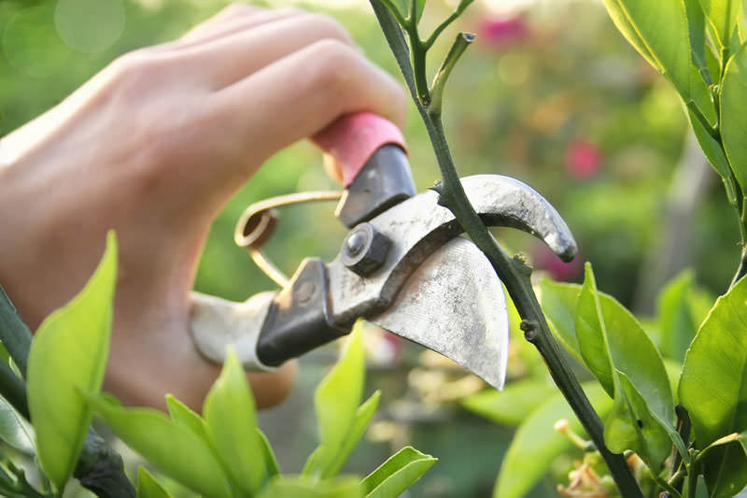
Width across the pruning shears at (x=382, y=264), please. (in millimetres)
Just about 68 millimetres.

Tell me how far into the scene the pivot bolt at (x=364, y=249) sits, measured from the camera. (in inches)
I'd say 14.1 inches.

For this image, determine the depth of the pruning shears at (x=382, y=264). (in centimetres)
That's 35.4 centimetres.

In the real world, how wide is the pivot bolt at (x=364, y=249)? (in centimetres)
My estimate is 1.4 centimetres.

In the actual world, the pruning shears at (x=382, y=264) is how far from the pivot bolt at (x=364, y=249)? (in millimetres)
About 8 millimetres, straight-line.

